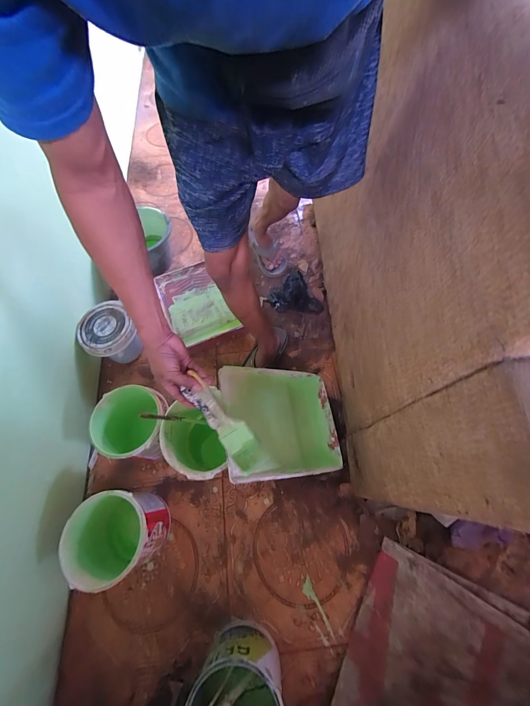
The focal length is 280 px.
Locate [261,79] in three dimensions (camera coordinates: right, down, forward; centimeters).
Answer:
(-0.4, -33.1, 34.1)

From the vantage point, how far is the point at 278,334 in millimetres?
984

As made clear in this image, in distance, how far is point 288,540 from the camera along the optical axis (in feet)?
2.545

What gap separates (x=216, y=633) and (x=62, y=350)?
0.856 meters

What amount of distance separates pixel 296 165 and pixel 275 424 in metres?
0.625

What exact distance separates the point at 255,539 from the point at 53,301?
0.878m

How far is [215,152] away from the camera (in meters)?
0.437

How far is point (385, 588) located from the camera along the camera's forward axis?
0.721 meters

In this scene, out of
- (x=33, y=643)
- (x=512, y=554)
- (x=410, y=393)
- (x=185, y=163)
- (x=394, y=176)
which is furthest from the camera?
(x=512, y=554)

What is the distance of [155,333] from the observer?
1.479 ft

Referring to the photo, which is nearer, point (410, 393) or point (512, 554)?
point (410, 393)

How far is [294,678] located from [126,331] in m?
0.990

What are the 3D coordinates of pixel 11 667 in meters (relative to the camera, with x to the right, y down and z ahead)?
(-0.509, 0.633, 0.567)

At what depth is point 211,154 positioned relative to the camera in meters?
0.436

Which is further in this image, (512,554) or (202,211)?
(512,554)

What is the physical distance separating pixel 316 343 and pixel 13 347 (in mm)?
856

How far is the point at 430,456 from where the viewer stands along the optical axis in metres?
0.423

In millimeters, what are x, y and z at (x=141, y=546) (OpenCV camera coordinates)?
(-273, 427, 624)

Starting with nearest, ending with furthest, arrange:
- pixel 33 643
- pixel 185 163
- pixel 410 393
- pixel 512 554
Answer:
pixel 185 163, pixel 410 393, pixel 33 643, pixel 512 554

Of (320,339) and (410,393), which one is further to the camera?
(320,339)

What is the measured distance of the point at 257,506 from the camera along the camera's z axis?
814 mm

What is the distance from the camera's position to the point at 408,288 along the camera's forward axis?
1.600 feet

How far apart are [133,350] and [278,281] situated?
607 millimetres
